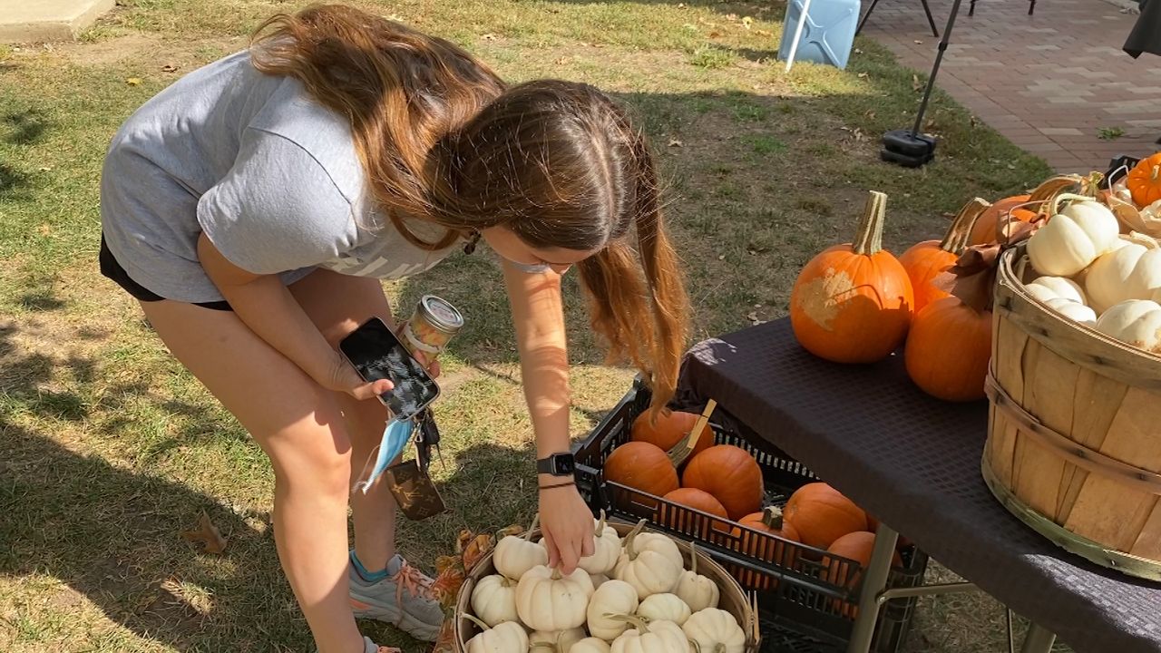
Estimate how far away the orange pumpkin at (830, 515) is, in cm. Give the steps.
Edges: (802, 485), (841, 537)
Actual size ≈ 15.5 cm
Apparent size = √((841 - 802)² + (537 - 485)²) = 65 px
Focal length ≈ 890 px
Depth = focal length × actual size / apparent size = 890 × 15.5 / 65 = 212.2 cm
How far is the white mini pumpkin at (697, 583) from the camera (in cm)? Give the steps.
Edges: (691, 544), (716, 607)
Actual size ≈ 13.6 cm
Apparent size = √((716 - 691)² + (607 - 544)²) = 68 px
Depth = focal length × actual size / apparent size = 890 × 13.6 / 68 = 178.0 cm
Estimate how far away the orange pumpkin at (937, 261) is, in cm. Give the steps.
Edges: (985, 200), (914, 313)
Actual size ≈ 27.8 cm
Apparent size = √((985 - 914)² + (313 - 200)²) = 133 px
Depth = focal length × actual size / apparent size = 890 × 27.8 / 133 = 186.0 cm
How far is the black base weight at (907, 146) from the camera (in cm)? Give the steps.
Edges: (880, 149), (935, 148)
Actual size ≈ 32.8 cm
Apparent size = √((935 - 880)² + (149 - 148)²) = 55 px
Depth = focal length × actual size / apparent size = 890 × 32.8 / 55 = 530.8 cm
